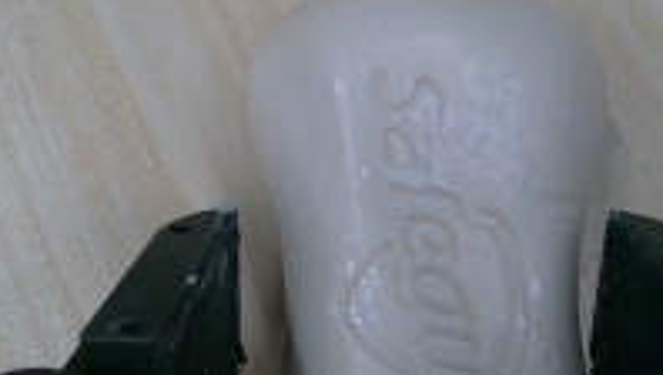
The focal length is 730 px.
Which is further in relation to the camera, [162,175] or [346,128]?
[162,175]

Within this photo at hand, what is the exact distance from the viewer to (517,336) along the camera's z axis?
0.288ft

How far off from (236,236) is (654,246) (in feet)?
0.165

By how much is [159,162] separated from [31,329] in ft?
0.110

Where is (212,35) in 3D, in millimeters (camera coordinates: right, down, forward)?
(-20, -26, 126)

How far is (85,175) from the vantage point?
121 mm

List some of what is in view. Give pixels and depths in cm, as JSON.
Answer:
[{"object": "soap bar", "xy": [426, 226], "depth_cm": 9.0}]

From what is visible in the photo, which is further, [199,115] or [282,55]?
[199,115]

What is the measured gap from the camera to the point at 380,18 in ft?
0.319

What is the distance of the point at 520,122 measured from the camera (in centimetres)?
9.4

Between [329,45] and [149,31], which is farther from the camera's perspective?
[149,31]

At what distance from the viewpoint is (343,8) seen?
100 mm

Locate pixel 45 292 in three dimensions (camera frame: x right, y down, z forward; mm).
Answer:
(-46, 17, 117)

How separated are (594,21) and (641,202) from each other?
3.3 cm

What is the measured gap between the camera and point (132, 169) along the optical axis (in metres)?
0.121

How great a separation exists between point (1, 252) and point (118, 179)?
0.86 inches

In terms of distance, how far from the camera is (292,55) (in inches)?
3.92

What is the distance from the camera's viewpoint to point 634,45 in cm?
12.9
